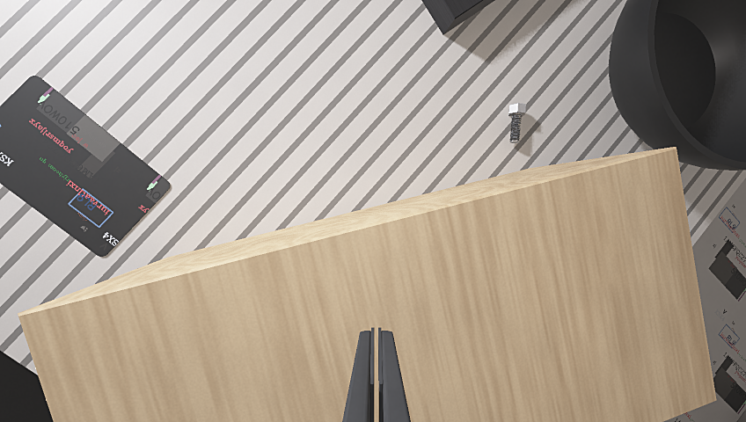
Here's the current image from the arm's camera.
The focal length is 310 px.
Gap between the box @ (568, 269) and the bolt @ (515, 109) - 1.8 cm
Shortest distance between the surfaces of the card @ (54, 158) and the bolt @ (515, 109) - 20.4 cm
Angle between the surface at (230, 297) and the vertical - 90 degrees
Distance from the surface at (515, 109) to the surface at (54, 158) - 26.0 cm
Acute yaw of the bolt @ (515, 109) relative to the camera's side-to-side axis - 86 degrees
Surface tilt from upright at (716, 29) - 52 degrees
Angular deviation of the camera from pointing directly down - 9 degrees
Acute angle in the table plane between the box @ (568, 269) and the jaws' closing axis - 13 degrees
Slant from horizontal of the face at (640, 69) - 88 degrees
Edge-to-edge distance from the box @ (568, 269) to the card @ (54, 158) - 2.4 cm
